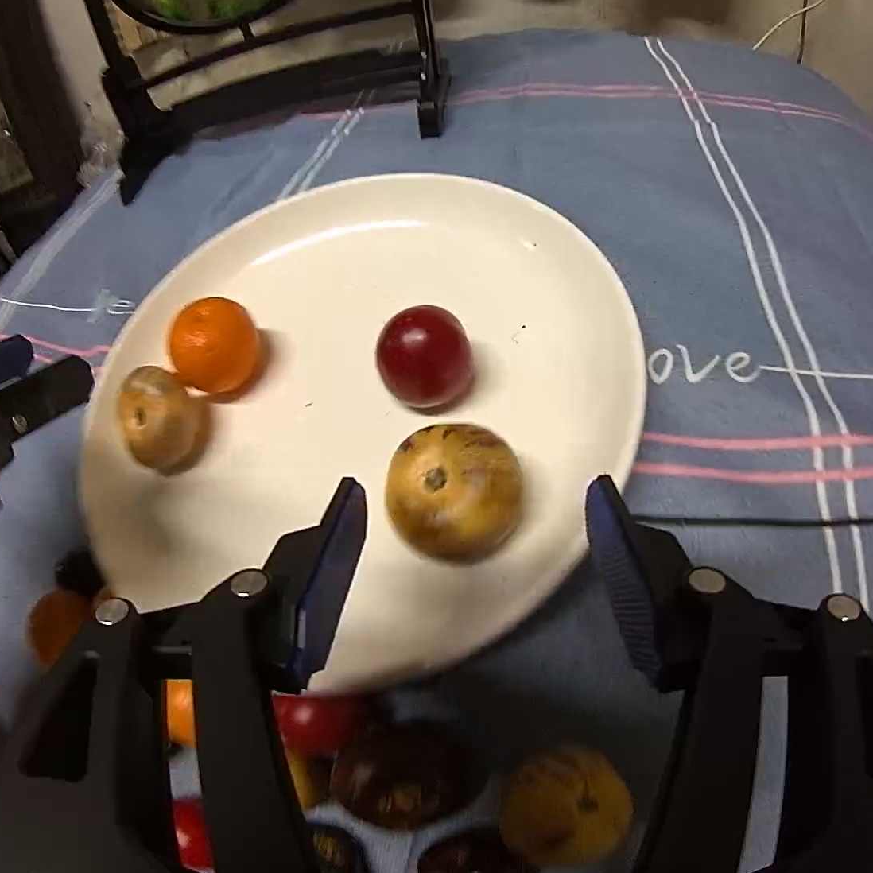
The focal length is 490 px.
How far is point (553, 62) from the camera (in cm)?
41.6
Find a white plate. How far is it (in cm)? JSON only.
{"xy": [452, 225], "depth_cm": 24.9}
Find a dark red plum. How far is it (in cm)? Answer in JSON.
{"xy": [425, 355], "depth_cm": 17.5}
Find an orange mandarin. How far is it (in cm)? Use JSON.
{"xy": [215, 343], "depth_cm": 19.2}
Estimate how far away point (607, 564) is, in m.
0.098
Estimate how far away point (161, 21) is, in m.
0.312
